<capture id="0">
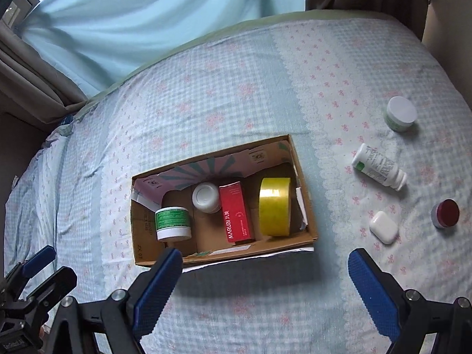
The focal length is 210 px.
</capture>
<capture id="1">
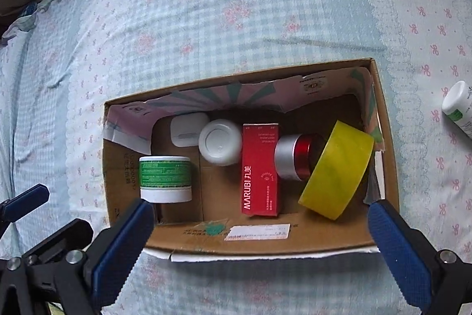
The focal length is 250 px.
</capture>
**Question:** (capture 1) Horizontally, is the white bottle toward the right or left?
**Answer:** right

